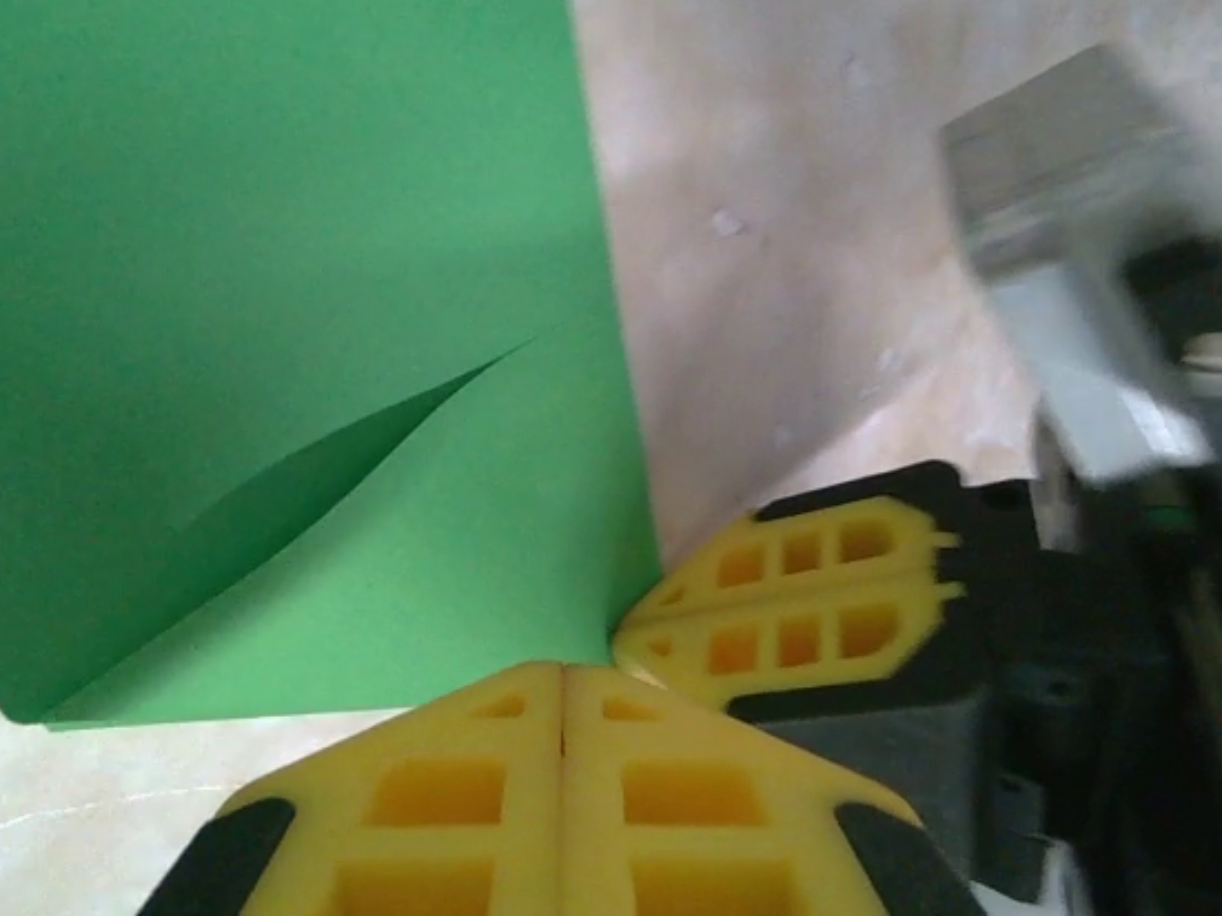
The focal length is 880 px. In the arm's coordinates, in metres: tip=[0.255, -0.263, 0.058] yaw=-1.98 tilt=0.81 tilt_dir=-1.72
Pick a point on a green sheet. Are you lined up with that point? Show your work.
Green sheet: pixel (247, 411)
Spot straight below the gripper: (345, 576)
Offset right in the image ≈ -0.012 m
Offset up in the image ≈ 0.028 m
Image right, in the arm's axes = (cos(yaw), sin(yaw)) = (cos(-1.98), sin(-1.98)) = (-0.398, -0.917)
Image up, in the arm's axes = (-sin(yaw), cos(yaw)) = (0.917, -0.398)
Move = offset right · image right + offset up · image up = -0.012 · (-0.398, -0.917) + 0.028 · (0.917, -0.398) = (0.030, 0.000) m
New position = tip + move = (0.255, -0.263) + (0.030, 0.000) = (0.285, -0.263) m
Length of the move = √(0.030² + 0.000²) = 0.030 m
Lined up (within 0.02 m)? 0.030 ≥ 0.02, so no
